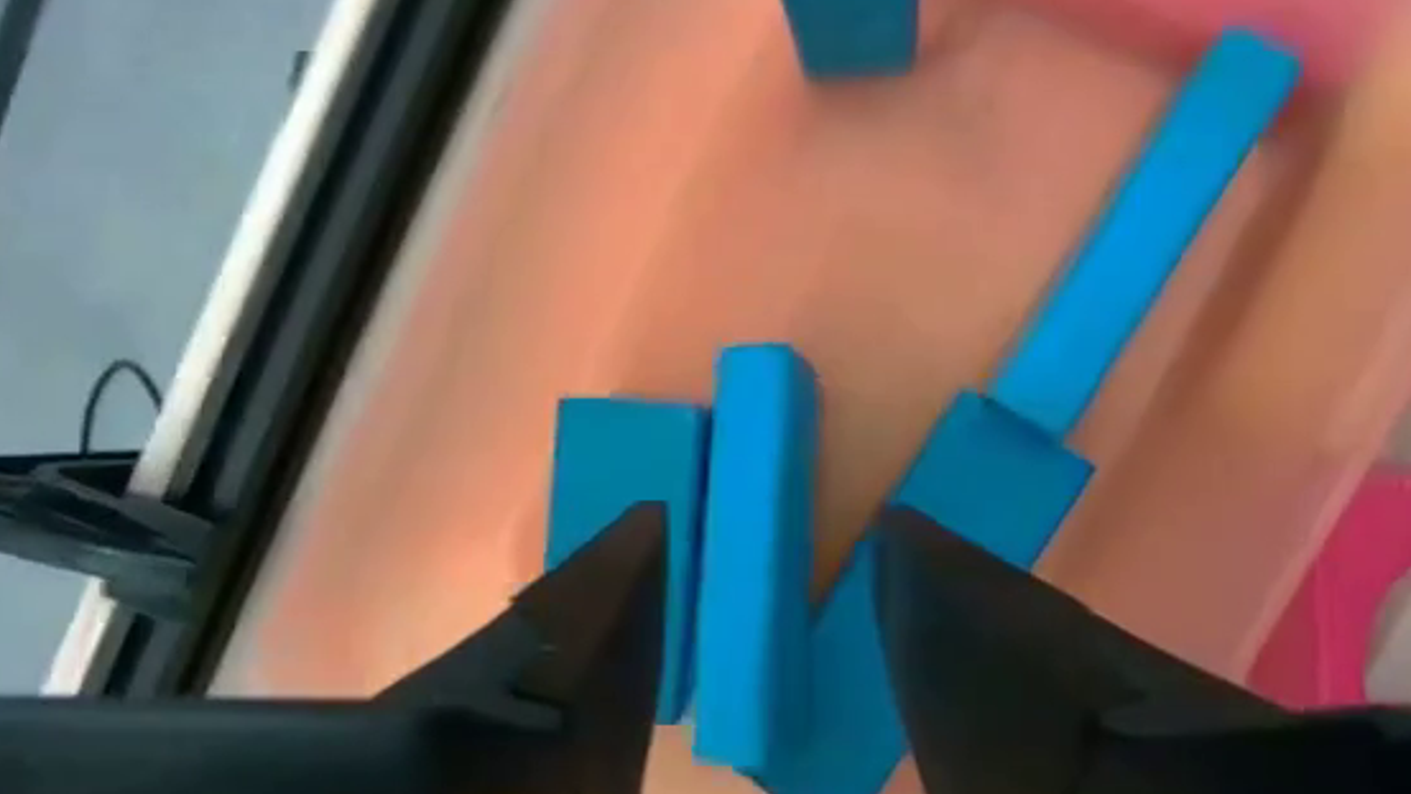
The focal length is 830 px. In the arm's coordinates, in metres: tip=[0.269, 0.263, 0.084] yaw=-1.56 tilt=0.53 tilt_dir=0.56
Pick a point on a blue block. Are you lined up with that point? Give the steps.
Blue block: at (761, 448)
Spot straight below the gripper: (846, 516)
Error right in the picture ≈ -0.010 m
Error up in the picture ≈ 0.014 m
Picture right, in the arm's axes = (cos(yaw), sin(yaw)) = (cos(-1.56), sin(-1.56)) = (0.011, -1.000)
Picture up, in the arm's axes = (-sin(yaw), cos(yaw)) = (1.000, 0.011)
Move = error right × picture right + error up × picture up = -0.010 × (0.011, -1.000) + 0.014 × (1.000, 0.011) = (0.014, 0.010) m
Target = tip + move = (0.269, 0.263) + (0.014, 0.010) = (0.283, 0.273) m
Distance to move = √(0.014² + 0.010²) = 0.017 m
Lined up (within 0.02 m)? 0.017 < 0.02, so yes
